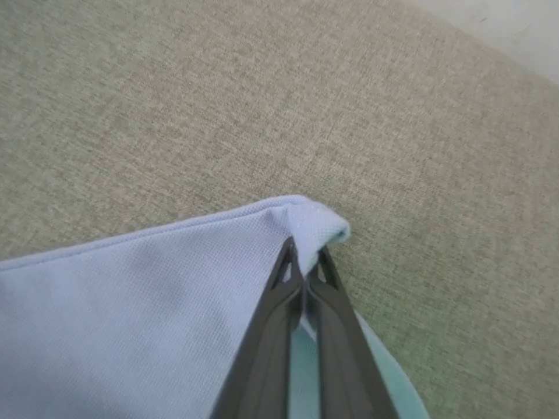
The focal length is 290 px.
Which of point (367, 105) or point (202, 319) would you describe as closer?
point (202, 319)

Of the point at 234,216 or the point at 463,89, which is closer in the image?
the point at 234,216

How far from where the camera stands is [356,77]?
13.9cm

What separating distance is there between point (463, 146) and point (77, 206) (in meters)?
0.173

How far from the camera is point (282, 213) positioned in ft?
0.368

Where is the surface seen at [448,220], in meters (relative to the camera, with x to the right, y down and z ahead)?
(0.077, 0.005, 0.124)

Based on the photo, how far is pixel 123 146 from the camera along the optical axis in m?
0.125

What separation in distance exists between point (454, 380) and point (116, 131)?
17.5 cm

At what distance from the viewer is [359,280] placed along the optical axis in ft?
0.383

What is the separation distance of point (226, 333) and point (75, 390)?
54 millimetres

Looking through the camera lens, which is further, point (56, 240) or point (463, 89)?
point (463, 89)

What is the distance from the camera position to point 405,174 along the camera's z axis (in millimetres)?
128

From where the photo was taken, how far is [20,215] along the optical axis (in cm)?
11.7

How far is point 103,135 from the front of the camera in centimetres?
12.5

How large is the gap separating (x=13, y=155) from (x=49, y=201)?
0.026 m

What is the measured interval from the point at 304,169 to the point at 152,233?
0.220 feet

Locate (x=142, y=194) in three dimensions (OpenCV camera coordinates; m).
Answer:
(-0.055, -0.006, 0.120)

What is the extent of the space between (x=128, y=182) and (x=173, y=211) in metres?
0.022

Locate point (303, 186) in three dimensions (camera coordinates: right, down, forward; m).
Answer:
(0.011, -0.010, 0.124)

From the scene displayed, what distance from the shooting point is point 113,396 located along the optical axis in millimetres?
102

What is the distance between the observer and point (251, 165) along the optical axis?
0.125m
